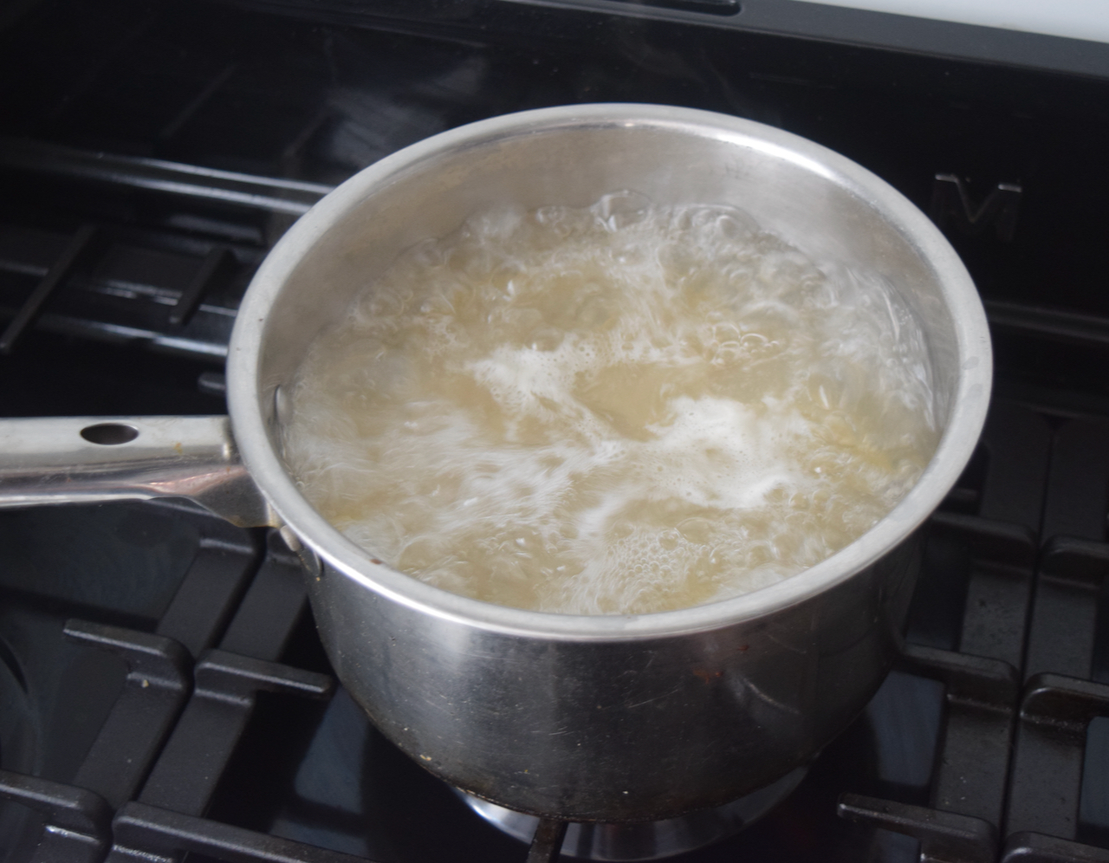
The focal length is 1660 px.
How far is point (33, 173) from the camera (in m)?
0.609
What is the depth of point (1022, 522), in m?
0.514
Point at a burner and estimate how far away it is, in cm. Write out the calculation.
Pixel: (648, 832)
Opposite edges: (485, 819), (791, 792)
Apparent size = √((791 − 485)² + (819 − 792)²) = 307 px
Actual size ≈ 8.8 cm
Distance from the camera = focal length × actual size / apparent size = 1660 × 8.8 / 307 = 47.6 cm
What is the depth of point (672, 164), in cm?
51.3
